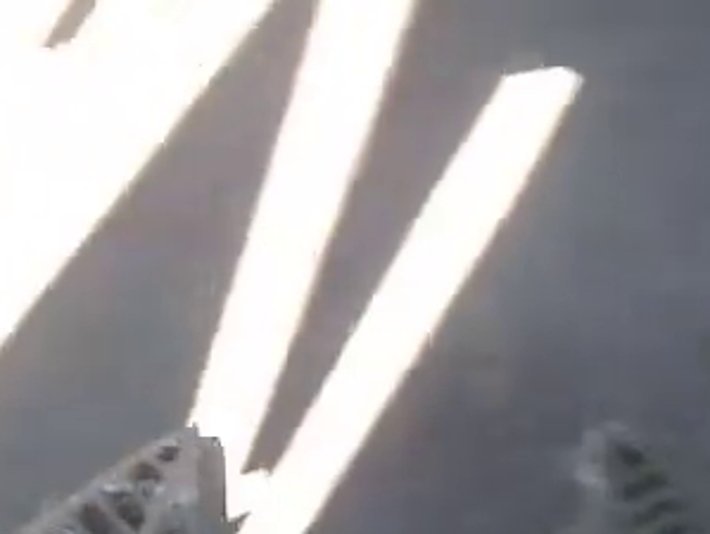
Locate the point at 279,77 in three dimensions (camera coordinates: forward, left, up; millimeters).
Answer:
(138, 10, 24)

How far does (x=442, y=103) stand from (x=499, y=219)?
0.017 m

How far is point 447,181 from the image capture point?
14.1cm

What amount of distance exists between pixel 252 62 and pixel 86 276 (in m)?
0.035

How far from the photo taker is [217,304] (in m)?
0.142

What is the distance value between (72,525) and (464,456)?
61 mm

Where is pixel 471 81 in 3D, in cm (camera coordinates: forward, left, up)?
(14.0, -1.5, 2.4)

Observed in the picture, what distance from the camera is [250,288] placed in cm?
14.2

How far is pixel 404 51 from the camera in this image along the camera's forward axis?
139mm

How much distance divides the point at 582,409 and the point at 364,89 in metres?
0.053

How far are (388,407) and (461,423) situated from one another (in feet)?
0.035

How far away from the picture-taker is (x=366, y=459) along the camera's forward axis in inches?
5.80

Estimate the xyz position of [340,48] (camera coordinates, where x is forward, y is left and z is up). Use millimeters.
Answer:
(138, 2, 28)

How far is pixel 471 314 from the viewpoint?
0.145 meters

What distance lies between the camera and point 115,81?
13.7 cm

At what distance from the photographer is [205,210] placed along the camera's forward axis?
0.140m

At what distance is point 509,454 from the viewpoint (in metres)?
0.148

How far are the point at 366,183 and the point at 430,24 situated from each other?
0.071 ft
